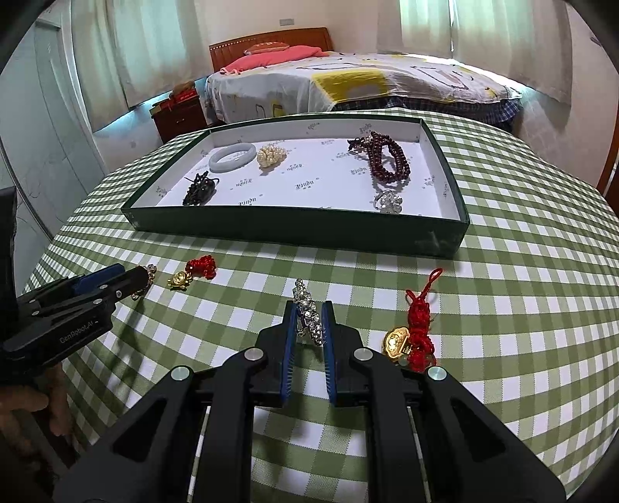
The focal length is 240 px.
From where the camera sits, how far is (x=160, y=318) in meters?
0.149

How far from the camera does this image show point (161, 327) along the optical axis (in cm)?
14.4

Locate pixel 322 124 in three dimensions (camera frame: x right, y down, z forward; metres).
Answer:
(0.018, -0.173, 0.299)

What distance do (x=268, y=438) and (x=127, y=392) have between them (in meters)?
0.108

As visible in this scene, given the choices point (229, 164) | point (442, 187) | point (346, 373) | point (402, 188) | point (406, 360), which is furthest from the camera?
point (229, 164)

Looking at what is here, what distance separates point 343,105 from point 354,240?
0.499m

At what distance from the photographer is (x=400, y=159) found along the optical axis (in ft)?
0.719

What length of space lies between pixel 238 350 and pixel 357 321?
0.072 metres

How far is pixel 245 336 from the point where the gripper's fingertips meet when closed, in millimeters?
43

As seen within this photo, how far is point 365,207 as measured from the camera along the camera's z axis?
0.198 meters

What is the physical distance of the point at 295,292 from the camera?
136 mm

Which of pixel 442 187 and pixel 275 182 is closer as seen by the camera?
pixel 442 187

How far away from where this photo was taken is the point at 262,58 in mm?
1529

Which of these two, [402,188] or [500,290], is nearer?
[500,290]

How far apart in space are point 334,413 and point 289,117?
340 millimetres

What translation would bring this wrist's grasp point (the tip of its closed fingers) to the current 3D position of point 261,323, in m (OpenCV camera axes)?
(-0.031, 0.009, 0.011)

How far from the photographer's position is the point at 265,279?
0.535 feet

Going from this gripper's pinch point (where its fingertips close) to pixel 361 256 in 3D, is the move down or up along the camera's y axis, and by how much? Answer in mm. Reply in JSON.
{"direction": "up", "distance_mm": 32}

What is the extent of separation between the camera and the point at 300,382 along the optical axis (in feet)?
0.370

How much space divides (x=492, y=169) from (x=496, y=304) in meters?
0.212

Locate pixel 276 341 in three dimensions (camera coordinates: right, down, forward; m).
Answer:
(-0.012, 0.034, 0.084)

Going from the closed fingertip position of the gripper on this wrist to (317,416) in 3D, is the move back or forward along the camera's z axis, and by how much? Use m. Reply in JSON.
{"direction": "back", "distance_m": 0.030}

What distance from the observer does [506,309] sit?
0.116 m

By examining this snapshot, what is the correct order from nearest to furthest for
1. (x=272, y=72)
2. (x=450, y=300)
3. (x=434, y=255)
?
(x=450, y=300) < (x=434, y=255) < (x=272, y=72)

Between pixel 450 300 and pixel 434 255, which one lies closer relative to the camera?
pixel 450 300

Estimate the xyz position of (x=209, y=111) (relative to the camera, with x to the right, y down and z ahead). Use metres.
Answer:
(-1.018, -1.402, 1.976)

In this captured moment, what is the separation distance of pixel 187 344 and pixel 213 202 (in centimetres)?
15.6
